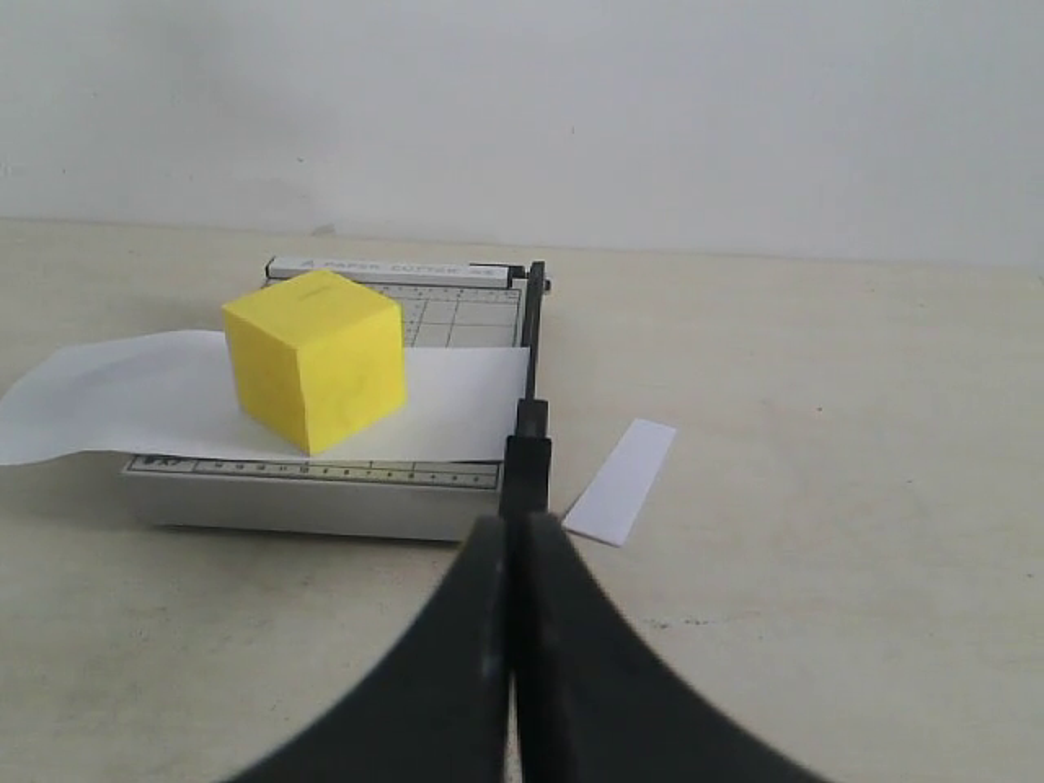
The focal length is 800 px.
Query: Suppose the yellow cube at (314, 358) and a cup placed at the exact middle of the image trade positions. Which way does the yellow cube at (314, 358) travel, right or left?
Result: right
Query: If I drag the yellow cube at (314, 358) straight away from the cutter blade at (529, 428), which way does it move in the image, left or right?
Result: left
